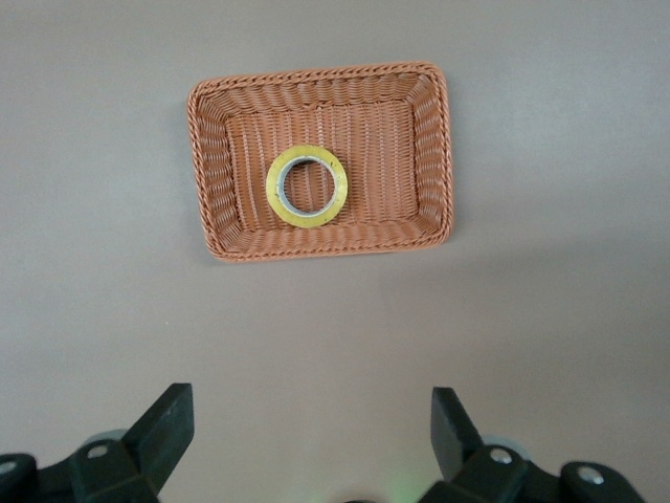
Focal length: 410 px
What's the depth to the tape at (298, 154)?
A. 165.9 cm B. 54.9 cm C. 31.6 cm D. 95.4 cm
B. 54.9 cm
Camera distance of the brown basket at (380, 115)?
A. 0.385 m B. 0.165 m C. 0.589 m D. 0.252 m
C. 0.589 m
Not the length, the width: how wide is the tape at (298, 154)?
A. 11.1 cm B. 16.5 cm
A. 11.1 cm
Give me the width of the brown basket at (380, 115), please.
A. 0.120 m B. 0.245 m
B. 0.245 m
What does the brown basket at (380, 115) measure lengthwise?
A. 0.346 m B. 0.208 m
A. 0.346 m
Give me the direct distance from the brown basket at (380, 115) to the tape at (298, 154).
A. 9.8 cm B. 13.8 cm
B. 13.8 cm
